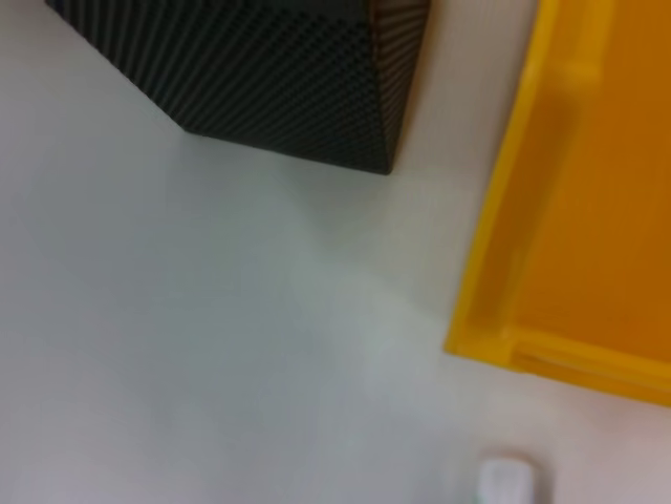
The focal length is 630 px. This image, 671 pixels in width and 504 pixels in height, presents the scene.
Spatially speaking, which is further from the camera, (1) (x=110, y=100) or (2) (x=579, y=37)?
(1) (x=110, y=100)

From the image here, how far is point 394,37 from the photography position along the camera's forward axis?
0.456ft

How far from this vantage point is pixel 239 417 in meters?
0.20

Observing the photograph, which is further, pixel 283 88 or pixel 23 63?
pixel 23 63

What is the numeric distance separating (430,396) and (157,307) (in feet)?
0.30

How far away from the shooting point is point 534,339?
0.13m

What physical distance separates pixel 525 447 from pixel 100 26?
157 millimetres

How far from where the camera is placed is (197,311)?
20.4cm

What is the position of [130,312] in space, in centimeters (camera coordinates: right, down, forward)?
(-6.9, 1.9, 20.6)

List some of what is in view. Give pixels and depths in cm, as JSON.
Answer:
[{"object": "pen holder", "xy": [283, 79], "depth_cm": 14.2}, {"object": "trash can", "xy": [587, 210], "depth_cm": 19.1}]

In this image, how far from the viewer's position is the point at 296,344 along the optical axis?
199mm

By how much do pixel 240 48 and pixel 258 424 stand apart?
0.380 feet

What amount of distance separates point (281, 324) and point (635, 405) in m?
0.11

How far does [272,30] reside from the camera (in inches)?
4.72

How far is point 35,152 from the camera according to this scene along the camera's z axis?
0.22 metres

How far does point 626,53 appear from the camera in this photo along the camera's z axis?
196 mm

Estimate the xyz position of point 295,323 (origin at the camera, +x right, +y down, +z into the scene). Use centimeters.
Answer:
(-1.5, 2.2, 20.0)

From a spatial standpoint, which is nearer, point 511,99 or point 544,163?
point 544,163
